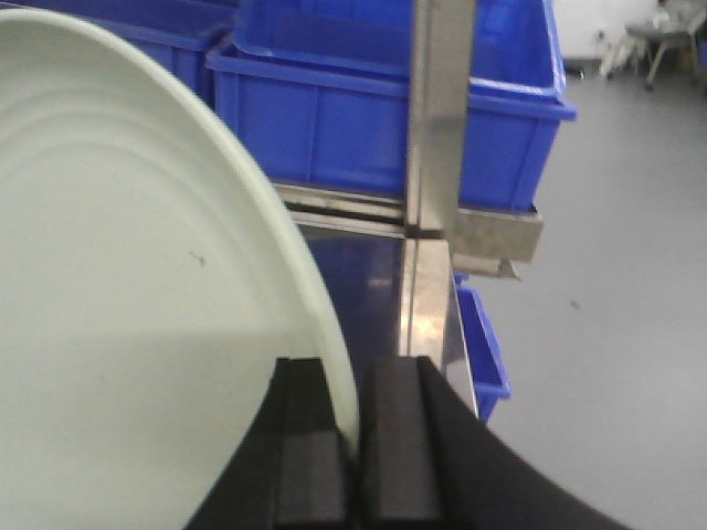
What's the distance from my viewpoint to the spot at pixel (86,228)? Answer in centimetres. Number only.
16.2
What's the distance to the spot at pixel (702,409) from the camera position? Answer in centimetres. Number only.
139.5
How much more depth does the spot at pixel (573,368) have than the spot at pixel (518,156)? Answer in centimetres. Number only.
82.9
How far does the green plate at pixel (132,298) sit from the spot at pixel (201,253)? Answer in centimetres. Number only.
2.9
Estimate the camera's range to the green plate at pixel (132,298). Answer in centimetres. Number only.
15.7
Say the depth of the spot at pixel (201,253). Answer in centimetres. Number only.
14.5
